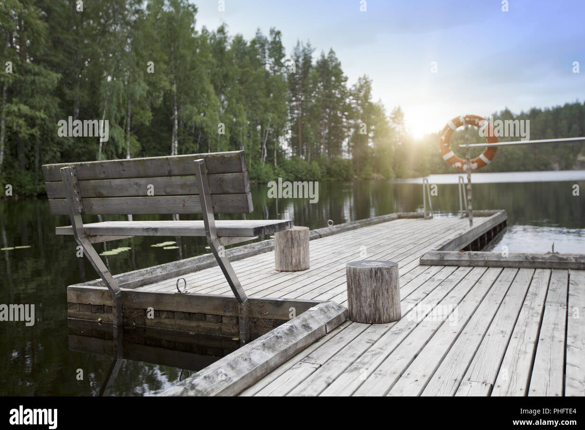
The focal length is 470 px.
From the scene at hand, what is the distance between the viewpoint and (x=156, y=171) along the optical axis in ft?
11.6

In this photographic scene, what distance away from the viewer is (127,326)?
14.3 ft

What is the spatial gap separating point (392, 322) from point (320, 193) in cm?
3030

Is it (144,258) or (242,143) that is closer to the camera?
(144,258)

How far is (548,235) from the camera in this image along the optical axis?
12230 millimetres

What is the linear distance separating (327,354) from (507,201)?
23.2m

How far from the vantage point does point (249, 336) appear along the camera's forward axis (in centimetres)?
389

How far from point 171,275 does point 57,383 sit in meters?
1.84

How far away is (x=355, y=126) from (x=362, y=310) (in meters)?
58.1

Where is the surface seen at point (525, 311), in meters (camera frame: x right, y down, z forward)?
(1.68, 0.69, 3.40)

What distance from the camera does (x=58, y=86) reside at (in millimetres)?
28273

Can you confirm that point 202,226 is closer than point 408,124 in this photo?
Yes

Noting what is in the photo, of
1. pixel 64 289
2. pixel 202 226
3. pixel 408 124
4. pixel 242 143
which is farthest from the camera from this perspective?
pixel 408 124

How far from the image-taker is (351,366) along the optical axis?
97.2 inches

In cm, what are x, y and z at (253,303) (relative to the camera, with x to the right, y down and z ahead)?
(-32, 72, 387)

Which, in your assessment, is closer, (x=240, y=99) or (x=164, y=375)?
(x=164, y=375)

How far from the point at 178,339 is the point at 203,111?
98.3ft

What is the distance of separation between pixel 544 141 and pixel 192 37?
27.0 m

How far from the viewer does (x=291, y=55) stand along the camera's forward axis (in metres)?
54.6

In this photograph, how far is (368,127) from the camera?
60.1m

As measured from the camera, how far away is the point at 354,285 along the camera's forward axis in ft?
10.8

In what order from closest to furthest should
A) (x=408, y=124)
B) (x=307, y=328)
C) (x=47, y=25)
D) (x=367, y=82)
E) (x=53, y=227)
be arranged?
1. (x=307, y=328)
2. (x=53, y=227)
3. (x=47, y=25)
4. (x=367, y=82)
5. (x=408, y=124)

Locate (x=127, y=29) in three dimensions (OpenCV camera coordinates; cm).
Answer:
(-945, -1061, 2691)
